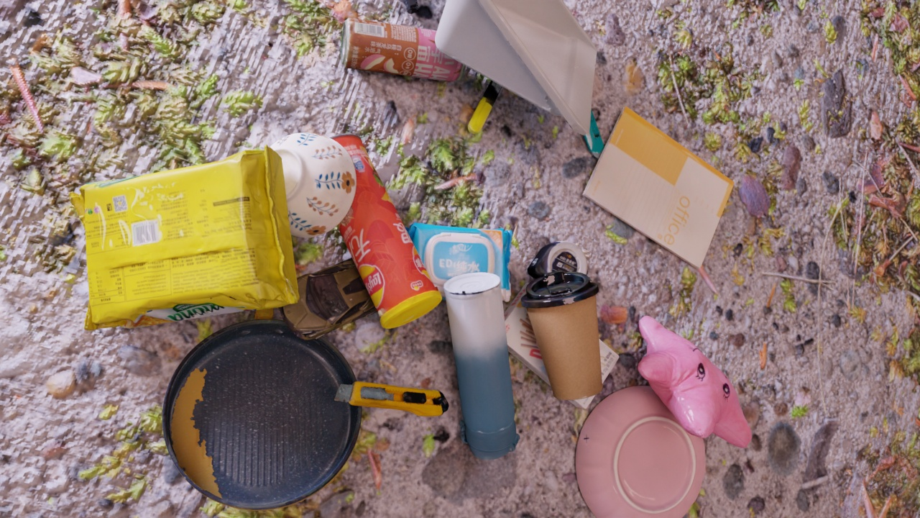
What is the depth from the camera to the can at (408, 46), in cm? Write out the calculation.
Edges: (341, 48), (460, 65)
True size parallel to the image plane ≈ 14.6 cm
Apparent size = √((460 − 341)² + (65 − 48)²) = 120 px
Focal length ≈ 660 px
Distance = focal length × true size ÷ apparent size = 660 × 14.6 ÷ 120 = 80.3 cm
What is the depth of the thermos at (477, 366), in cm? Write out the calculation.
Edges: (470, 272), (493, 459)
True size parallel to the image plane ≈ 21.6 cm
Apparent size = √((493 − 470)² + (459 − 272)²) = 188 px
Distance = focal length × true size ÷ apparent size = 660 × 21.6 ÷ 188 = 75.8 cm
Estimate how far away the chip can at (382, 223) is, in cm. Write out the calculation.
Edges: (332, 137), (422, 316)
True size parallel to the image plane ≈ 22.2 cm
Apparent size = √((422 − 332)² + (316 − 137)²) = 200 px
Distance = focal length × true size ÷ apparent size = 660 × 22.2 ÷ 200 = 73.3 cm
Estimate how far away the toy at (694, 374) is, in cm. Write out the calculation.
Edges: (639, 319), (743, 448)
True size parallel to the image plane ≈ 20.9 cm
Apparent size = √((743 − 639)² + (448 − 319)²) = 166 px
Distance = focal length × true size ÷ apparent size = 660 × 20.9 ÷ 166 = 83.1 cm
